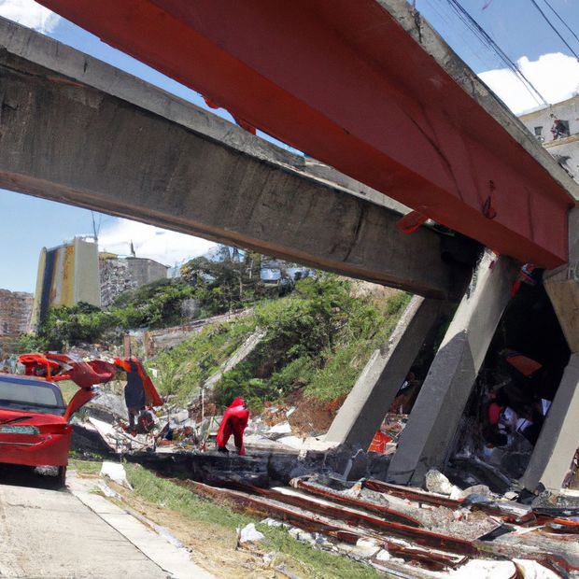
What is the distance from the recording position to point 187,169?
8320 millimetres

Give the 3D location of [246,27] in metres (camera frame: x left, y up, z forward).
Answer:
(0.36, 2.17, 5.12)

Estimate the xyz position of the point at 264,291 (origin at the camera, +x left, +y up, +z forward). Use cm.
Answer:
(135, -13, 3375)

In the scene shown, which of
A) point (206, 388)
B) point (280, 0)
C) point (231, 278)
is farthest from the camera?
point (231, 278)

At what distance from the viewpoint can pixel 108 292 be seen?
5519 cm

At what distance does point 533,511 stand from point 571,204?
588cm

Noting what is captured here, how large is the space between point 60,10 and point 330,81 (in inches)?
97.6

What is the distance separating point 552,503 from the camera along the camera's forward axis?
345 inches

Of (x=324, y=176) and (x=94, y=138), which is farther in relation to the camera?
(x=324, y=176)

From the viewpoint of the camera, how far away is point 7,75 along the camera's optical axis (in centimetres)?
675

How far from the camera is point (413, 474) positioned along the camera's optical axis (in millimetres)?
10125

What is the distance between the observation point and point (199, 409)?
19078 mm

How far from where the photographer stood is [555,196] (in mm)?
10875

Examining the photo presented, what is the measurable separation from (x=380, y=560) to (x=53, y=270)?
5551 cm

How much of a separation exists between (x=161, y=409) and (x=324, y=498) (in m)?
11.2

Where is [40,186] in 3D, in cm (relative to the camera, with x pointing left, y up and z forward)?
(293, 122, 729)

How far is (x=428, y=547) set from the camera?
6895 millimetres

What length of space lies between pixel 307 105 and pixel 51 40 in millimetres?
3169

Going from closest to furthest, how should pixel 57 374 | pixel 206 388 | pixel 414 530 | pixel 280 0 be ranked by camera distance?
pixel 280 0 < pixel 414 530 < pixel 57 374 < pixel 206 388

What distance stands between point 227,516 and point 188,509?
509 mm

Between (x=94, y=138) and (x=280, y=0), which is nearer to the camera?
(x=280, y=0)

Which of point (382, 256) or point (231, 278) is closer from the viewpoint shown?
point (382, 256)

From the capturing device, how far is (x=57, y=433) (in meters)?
7.71
